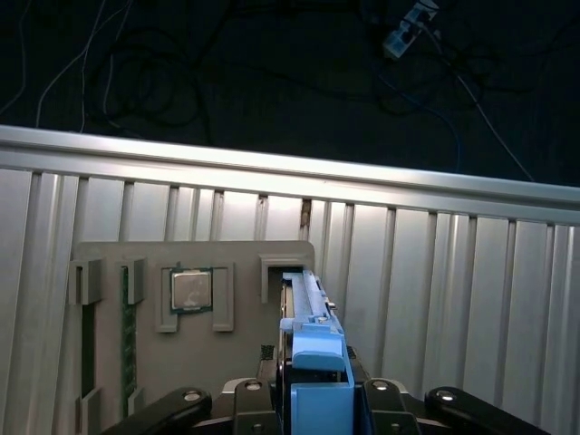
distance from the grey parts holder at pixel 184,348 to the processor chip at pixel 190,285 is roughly 2 in
